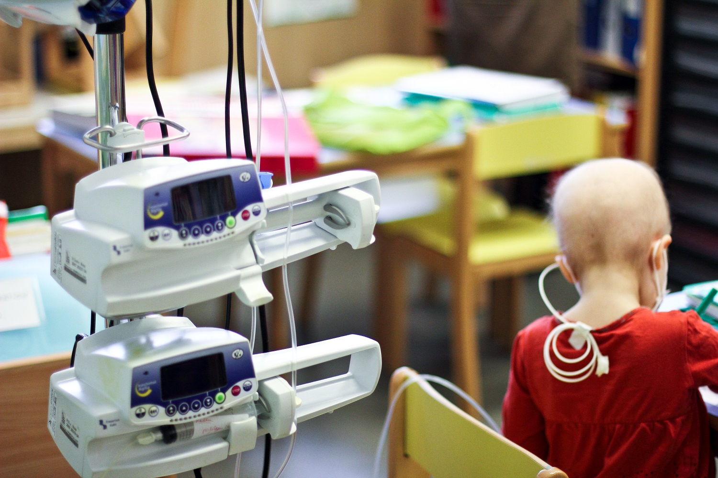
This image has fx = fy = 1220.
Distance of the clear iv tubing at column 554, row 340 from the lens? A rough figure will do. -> 1.5 m
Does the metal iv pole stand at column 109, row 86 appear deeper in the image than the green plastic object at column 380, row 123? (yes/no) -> no
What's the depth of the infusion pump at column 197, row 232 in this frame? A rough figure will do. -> 1.2 m
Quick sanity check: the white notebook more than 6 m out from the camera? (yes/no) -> no
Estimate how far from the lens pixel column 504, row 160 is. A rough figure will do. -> 2.2 m
